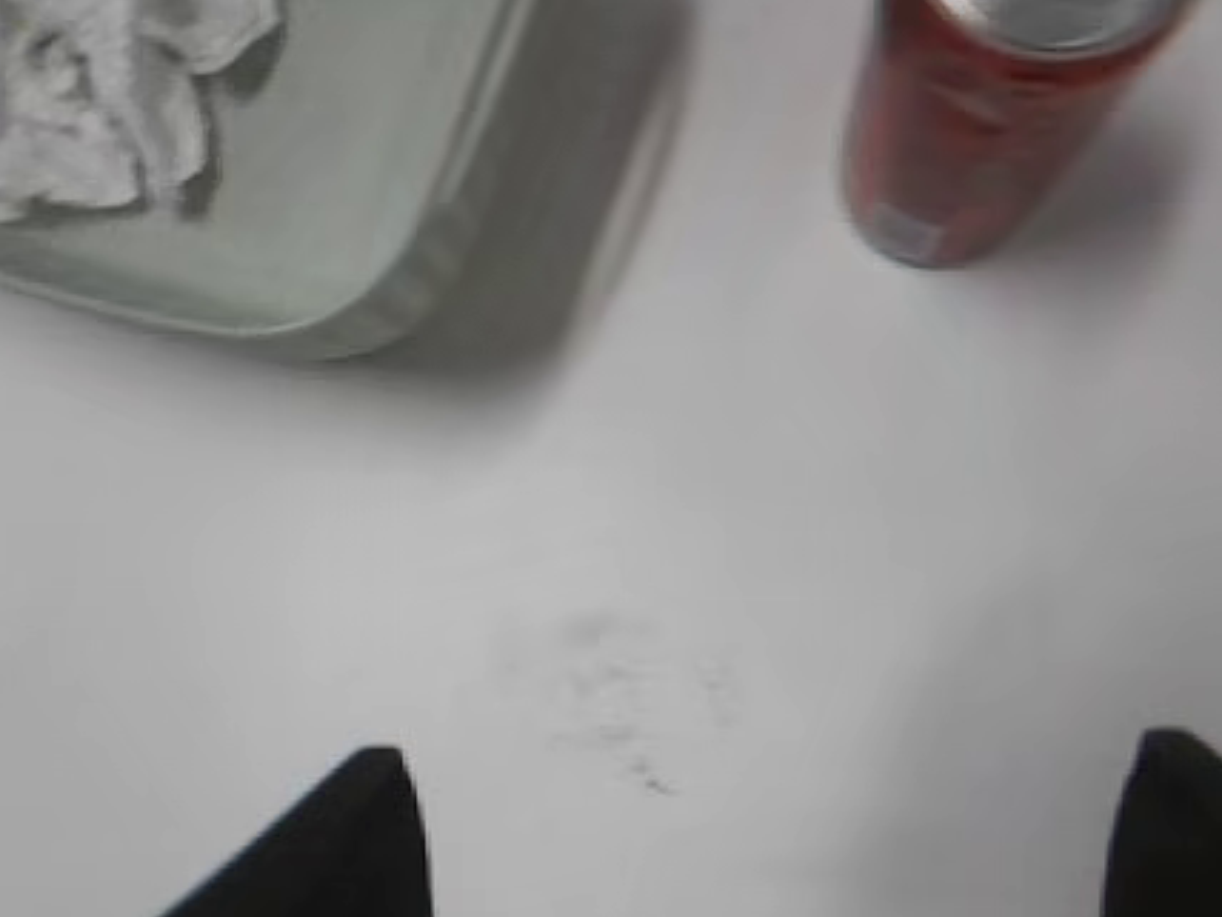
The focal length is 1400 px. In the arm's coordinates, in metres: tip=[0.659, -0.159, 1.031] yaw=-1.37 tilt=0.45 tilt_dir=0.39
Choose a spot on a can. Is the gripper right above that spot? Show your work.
Can: pixel (1015, 35)
Spot straight below the gripper: (844, 677)
Offset right in the image ~ 0.030 m
Offset up in the image ~ 0.107 m
Image right, in the arm's axes = (cos(yaw), sin(yaw)) = (cos(-1.37), sin(-1.37)) = (0.199, -0.980)
Image up, in the arm's axes = (-sin(yaw), cos(yaw)) = (0.980, 0.199)
Move = offset right * image right + offset up * image up = 0.030 * (0.199, -0.980) + 0.107 * (0.980, 0.199) = (0.111, -0.008) m
Target = tip + move = (0.659, -0.159) + (0.111, -0.008) = (0.770, -0.167) m
Distance to move = sqrt(0.111**2 + (-0.008)**2) = 0.111 m
Lined up (within 0.02 m)? 0.111 >= 0.02, so no
